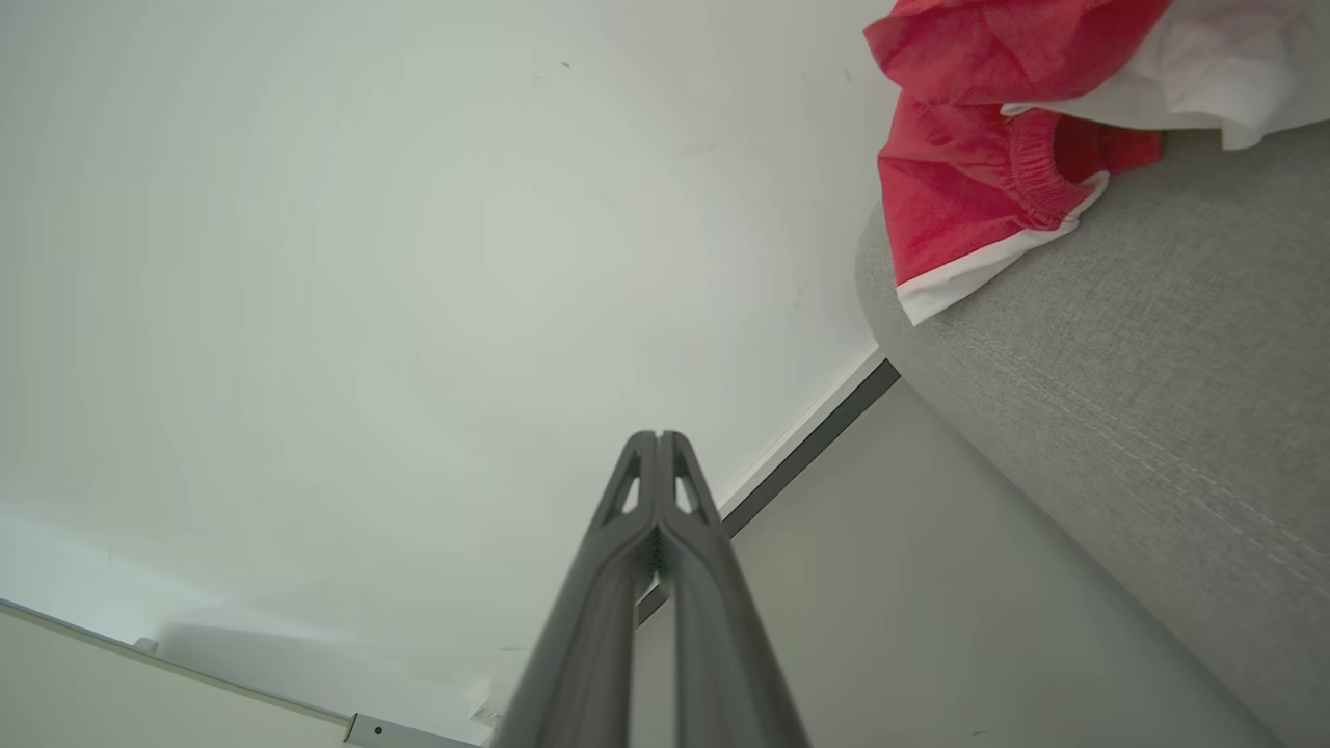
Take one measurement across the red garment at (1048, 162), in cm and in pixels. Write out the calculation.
Real size ≈ 12.7 cm
Edges: (878, 162), (1151, 162)
Apparent size = 1151 − 878 = 273 px
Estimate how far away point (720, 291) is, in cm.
66.1
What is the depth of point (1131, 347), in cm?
18.7
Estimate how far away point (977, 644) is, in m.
0.485
